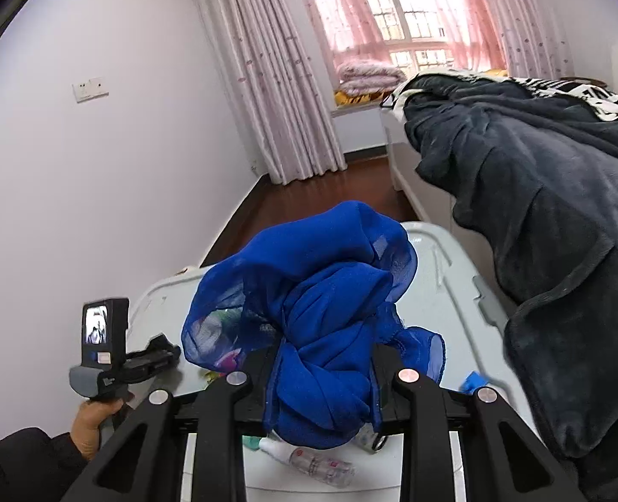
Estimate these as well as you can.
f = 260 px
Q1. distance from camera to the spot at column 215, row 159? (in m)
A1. 1.41 metres

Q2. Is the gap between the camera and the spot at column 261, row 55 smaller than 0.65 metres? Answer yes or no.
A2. No

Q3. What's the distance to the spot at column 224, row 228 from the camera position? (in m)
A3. 1.41 metres

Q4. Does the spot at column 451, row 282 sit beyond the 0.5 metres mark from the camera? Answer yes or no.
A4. No

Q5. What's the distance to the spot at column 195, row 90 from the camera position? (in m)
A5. 1.21 metres

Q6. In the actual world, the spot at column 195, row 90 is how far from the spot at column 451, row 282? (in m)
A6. 1.57 metres

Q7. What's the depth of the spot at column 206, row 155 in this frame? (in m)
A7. 1.32 metres

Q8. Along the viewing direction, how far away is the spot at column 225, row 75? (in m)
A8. 1.52 metres

